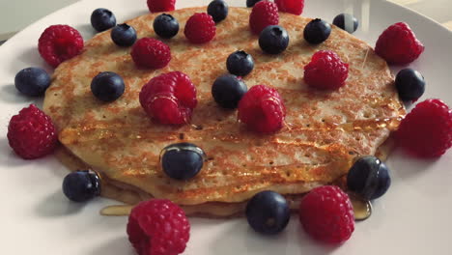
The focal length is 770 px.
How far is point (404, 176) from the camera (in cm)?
29.6
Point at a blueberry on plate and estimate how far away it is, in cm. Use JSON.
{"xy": [182, 160], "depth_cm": 28.0}
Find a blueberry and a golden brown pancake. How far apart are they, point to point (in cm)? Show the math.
Blueberry: pixel (268, 212), depth ~ 26.6 cm
Golden brown pancake: pixel (215, 127), depth ~ 31.0 cm
Difference in the image plane ~ 3.5 cm
Depth difference = 31.0 - 26.6 = 4.4 cm
Total distance = sqrt(difference in the image plane**2 + depth difference**2) = sqrt(3.5**2 + 4.4**2) = 5.6 cm
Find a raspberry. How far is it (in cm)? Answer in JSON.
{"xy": [327, 214], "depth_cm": 26.3}
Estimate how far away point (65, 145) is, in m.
0.306
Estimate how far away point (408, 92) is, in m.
0.329
